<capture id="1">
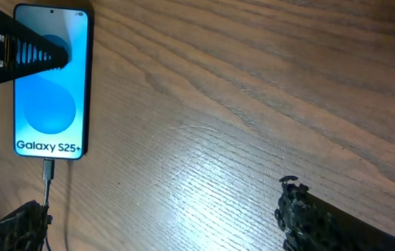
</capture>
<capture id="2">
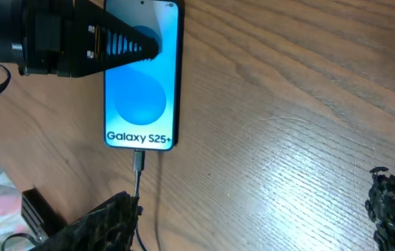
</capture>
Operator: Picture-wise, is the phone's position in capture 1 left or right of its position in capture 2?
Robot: left
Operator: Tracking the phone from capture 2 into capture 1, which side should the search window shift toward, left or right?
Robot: left
